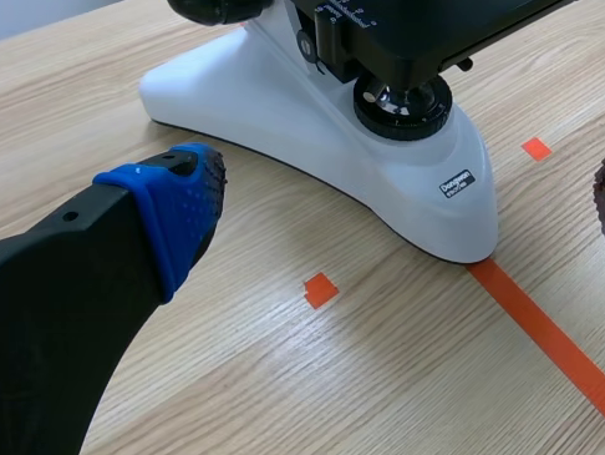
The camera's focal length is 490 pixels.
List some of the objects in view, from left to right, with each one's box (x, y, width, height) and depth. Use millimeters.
- orange tape strip: [305, 272, 34, 37], 324 mm
- orange tape square: [522, 137, 29, 24], 409 mm

